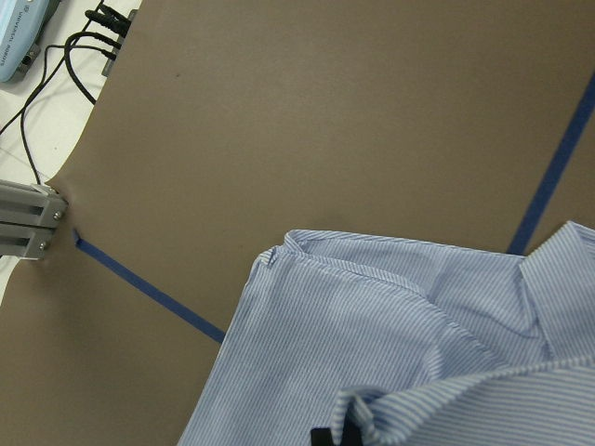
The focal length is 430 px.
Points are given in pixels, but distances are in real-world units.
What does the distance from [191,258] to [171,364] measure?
0.300ft

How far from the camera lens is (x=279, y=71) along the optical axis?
0.369 metres

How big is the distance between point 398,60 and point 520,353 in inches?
8.97

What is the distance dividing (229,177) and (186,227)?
59mm

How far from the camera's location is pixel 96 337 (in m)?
0.395

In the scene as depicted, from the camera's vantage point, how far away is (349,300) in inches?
12.52

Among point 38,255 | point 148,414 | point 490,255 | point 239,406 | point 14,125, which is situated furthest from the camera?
point 14,125

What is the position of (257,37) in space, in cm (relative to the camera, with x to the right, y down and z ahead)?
(-3.6, -16.3, 38.1)

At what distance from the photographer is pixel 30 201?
388 mm

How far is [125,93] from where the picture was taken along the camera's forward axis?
42.3 centimetres

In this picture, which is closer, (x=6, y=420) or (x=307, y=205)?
(x=307, y=205)

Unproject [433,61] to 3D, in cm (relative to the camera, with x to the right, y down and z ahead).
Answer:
(10.2, -12.1, 32.6)

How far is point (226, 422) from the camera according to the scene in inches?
13.37

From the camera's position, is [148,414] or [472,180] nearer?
[472,180]

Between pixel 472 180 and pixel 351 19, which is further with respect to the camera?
pixel 351 19

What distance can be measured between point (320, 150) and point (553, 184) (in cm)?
16.7

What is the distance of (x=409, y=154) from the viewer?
321mm

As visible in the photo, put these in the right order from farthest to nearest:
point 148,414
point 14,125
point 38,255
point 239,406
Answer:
point 14,125 > point 38,255 > point 148,414 > point 239,406

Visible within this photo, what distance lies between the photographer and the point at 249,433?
33.2 cm

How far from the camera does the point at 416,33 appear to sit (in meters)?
0.333

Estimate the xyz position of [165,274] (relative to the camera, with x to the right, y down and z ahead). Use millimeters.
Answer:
(-118, 47, 380)

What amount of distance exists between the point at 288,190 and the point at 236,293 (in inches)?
3.74
